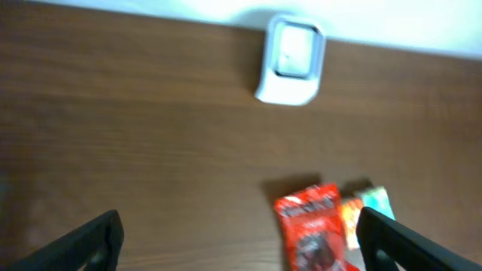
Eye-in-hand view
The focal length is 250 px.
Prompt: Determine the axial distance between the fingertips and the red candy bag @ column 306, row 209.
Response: 24.1 centimetres in the pointing direction.

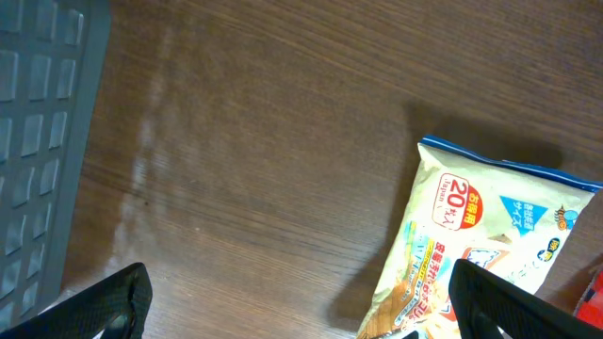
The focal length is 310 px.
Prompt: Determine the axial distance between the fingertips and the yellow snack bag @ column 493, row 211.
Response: 10.9 centimetres in the pointing direction.

